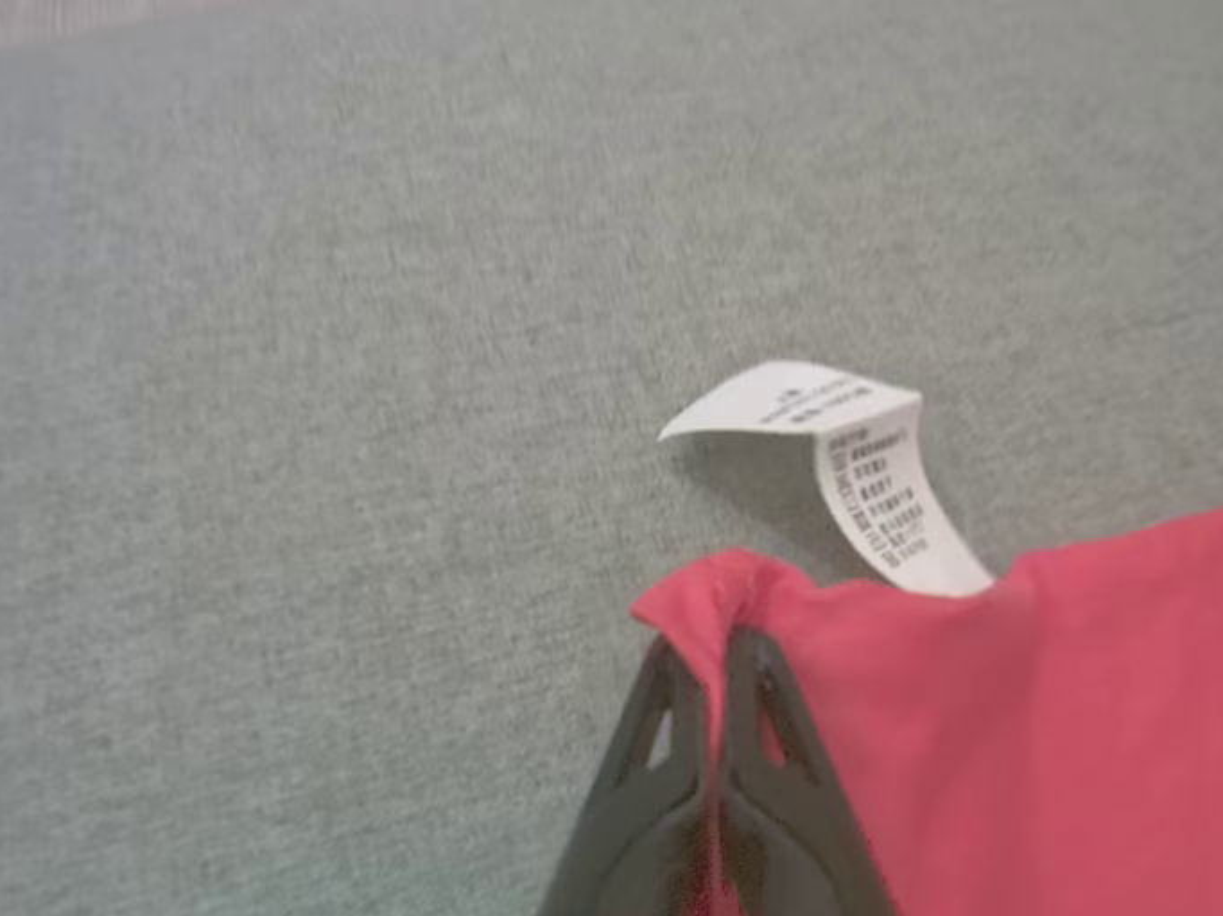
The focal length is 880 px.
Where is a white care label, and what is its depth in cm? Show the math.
Location: (802, 398)
Edges: (828, 504), (901, 387)
Apparent span = sqrt((901 - 828)**2 + (504 - 387)**2) = 138 px
Physical span ~ 2.1 cm
Depth = focal length * physical span / apparent span = 880 * 2.1 / 138 = 13.4 cm
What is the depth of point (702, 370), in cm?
14.7
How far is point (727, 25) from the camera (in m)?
0.190
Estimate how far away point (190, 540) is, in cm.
13.1
